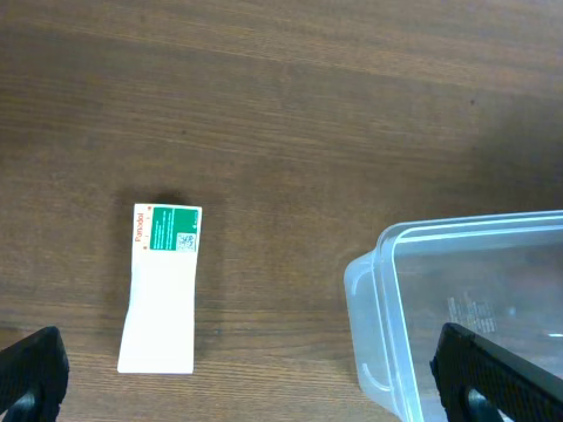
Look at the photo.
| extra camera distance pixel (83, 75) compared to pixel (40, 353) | 253 mm |
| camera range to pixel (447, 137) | 390 mm |
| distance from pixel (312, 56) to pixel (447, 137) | 157 mm |
